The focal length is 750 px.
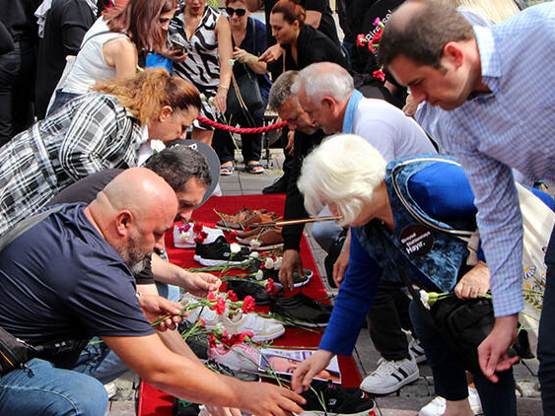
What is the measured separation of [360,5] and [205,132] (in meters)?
1.91

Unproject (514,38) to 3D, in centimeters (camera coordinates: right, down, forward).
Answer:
(66, -47, 211)

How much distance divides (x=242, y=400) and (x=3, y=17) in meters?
4.89

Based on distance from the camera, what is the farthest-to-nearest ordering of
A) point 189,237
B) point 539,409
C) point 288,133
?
point 288,133 > point 189,237 > point 539,409

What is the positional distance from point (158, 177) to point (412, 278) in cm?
103

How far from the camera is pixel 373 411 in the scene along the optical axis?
315cm

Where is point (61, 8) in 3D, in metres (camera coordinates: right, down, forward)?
(-1.58, -1.47, 5.43)

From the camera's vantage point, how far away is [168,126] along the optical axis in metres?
3.78

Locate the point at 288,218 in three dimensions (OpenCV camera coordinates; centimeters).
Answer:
(6, 6, 437)

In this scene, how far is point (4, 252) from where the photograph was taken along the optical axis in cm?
233

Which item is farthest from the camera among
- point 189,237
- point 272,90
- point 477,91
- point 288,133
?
point 288,133

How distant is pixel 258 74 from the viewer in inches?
285

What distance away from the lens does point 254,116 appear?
738cm

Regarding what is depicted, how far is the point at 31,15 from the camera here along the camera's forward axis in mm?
6257

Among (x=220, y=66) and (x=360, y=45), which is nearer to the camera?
(x=360, y=45)

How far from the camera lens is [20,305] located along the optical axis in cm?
230

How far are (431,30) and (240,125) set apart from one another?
18.2ft

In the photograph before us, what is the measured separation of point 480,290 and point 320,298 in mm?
1849

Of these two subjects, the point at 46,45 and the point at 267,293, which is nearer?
the point at 267,293

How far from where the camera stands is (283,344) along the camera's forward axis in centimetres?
385

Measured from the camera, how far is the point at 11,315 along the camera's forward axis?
7.59ft

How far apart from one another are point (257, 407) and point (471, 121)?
3.66 feet

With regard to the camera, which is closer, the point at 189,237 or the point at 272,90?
the point at 272,90
